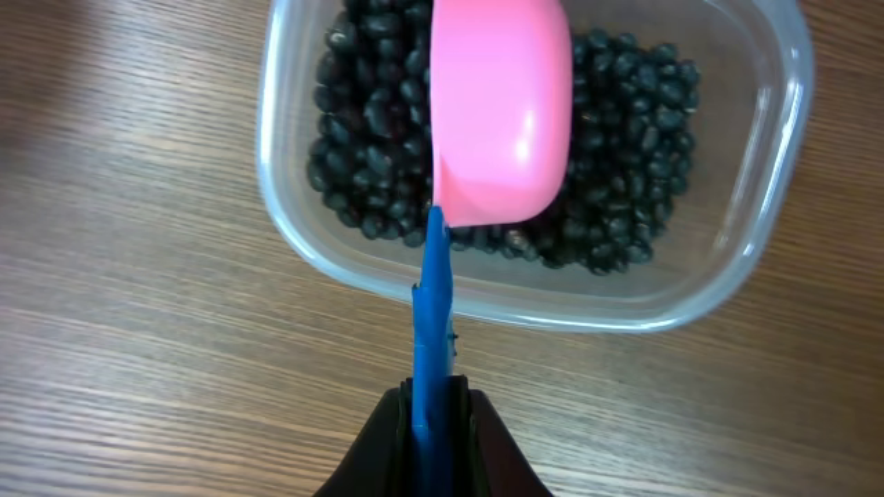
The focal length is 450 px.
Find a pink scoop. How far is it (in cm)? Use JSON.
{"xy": [502, 39], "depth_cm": 10.7}
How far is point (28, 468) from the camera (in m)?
0.228
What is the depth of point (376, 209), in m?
0.150
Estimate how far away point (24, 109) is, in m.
0.196
